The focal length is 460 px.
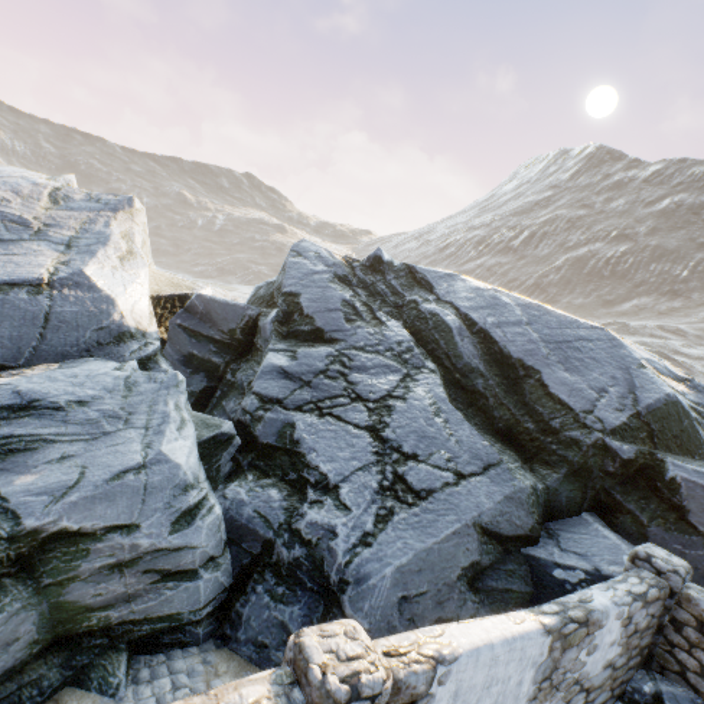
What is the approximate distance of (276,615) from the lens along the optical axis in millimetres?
7502

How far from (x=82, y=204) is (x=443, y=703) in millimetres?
16328

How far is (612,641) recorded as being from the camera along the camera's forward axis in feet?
20.3

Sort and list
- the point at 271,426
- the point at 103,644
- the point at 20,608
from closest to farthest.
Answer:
the point at 20,608 < the point at 103,644 < the point at 271,426

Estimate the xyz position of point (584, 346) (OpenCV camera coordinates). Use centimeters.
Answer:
(605, -13, 1183)

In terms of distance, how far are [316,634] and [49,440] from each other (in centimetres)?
563

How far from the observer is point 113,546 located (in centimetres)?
636

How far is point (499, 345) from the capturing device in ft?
38.5

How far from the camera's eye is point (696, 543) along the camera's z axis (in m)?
8.56

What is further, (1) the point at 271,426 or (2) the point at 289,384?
(2) the point at 289,384

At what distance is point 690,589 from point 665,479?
275 centimetres

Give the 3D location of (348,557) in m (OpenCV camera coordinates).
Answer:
(-0.05, 3.16, 7.15)

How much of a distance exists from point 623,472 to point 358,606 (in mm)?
6133

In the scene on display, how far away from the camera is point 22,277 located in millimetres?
10061

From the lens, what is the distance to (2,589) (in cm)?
570

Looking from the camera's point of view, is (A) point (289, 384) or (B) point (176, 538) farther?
(A) point (289, 384)

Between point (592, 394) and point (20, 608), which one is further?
point (592, 394)

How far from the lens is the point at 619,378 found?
10995 millimetres

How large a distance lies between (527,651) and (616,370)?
27.0 feet

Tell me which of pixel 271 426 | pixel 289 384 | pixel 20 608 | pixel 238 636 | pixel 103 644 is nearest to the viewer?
pixel 20 608

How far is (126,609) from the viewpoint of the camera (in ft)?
22.1

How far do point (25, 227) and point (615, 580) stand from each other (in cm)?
1530

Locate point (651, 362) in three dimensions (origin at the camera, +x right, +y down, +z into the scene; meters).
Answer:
(7.94, 0.29, 12.05)
